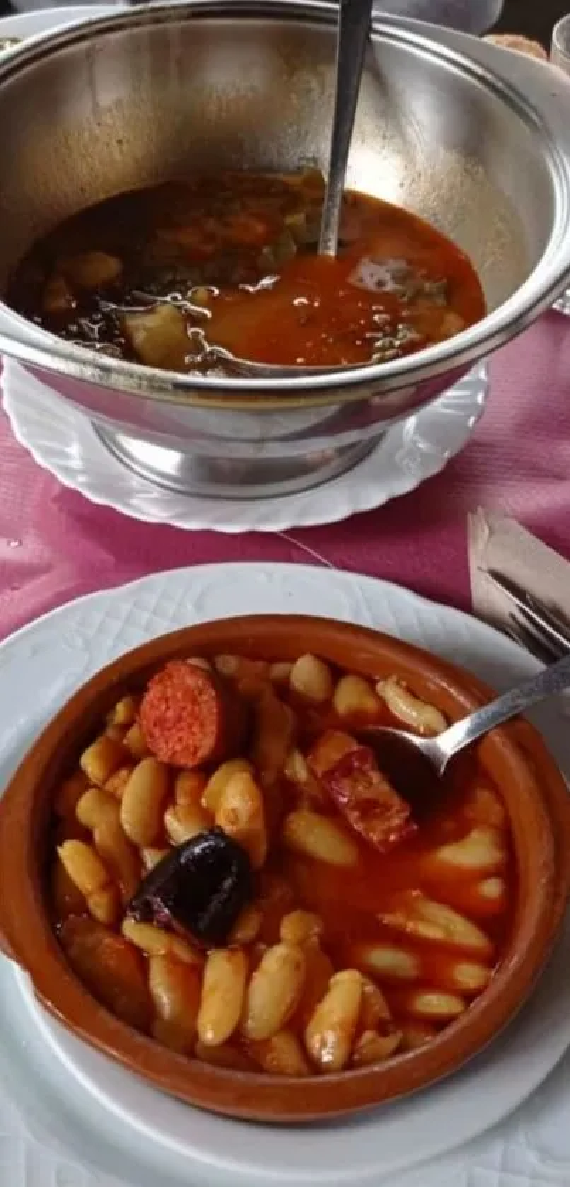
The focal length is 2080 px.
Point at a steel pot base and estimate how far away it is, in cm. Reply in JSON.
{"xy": [231, 470], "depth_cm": 73.4}
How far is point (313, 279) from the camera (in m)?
0.783
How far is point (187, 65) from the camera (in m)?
0.825
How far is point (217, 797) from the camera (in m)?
0.594
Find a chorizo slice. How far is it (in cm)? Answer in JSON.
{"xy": [368, 800], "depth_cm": 60.1}
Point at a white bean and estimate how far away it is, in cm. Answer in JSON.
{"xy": [437, 924], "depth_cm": 57.8}
